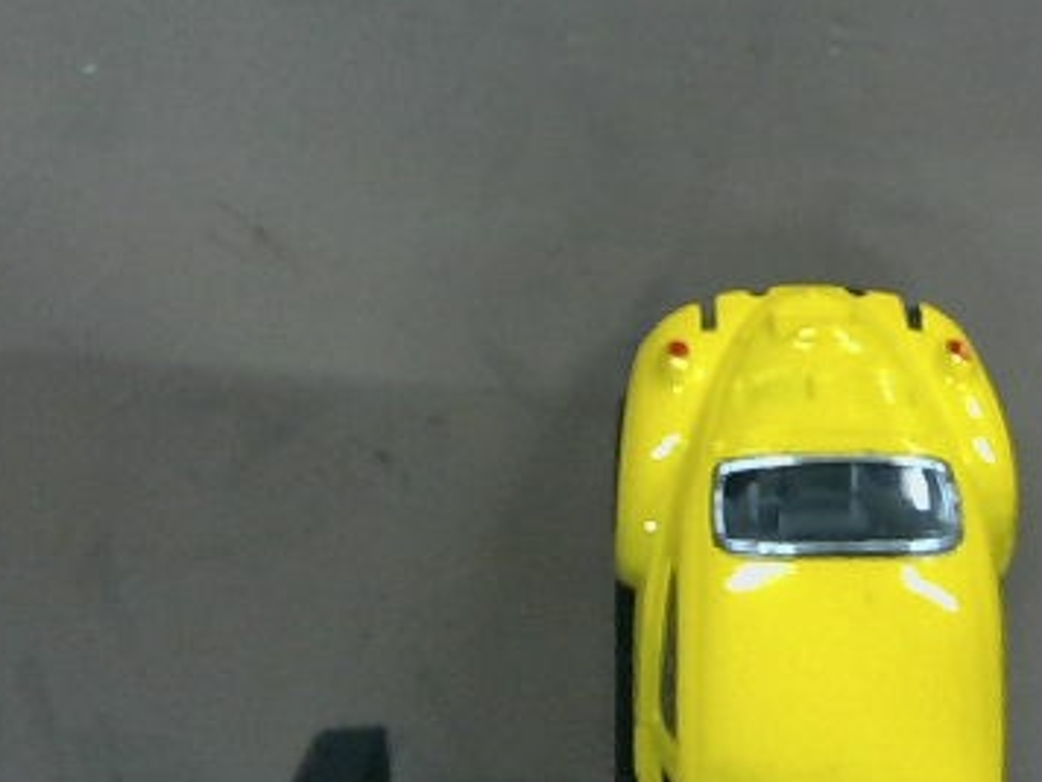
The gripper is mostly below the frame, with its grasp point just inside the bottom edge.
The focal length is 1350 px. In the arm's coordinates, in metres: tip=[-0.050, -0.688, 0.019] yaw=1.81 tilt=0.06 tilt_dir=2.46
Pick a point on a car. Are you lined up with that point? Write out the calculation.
Car: pixel (815, 452)
Where the gripper would land: (770, 775)
Gap right in the image ≈ 0.005 m
Gap up in the image ≈ 0.040 m
Image right, in the arm's axes = (cos(yaw), sin(yaw)) = (cos(1.81), sin(1.81)) = (-0.237, 0.972)
Image up, in the arm's axes = (-sin(yaw), cos(yaw)) = (-0.972, -0.237)
Move = gap right × image right + gap up × image up = 0.005 × (-0.237, 0.972) + 0.040 × (-0.972, -0.237) = (-0.040, -0.005) m
Target = tip + move = (-0.050, -0.688) + (-0.040, -0.005) = (-0.090, -0.693) m
Distance to move = √((-0.040)² + (-0.005)²) = 0.040 m
Lined up (within 0.02 m)? 0.040 ≥ 0.02, so no
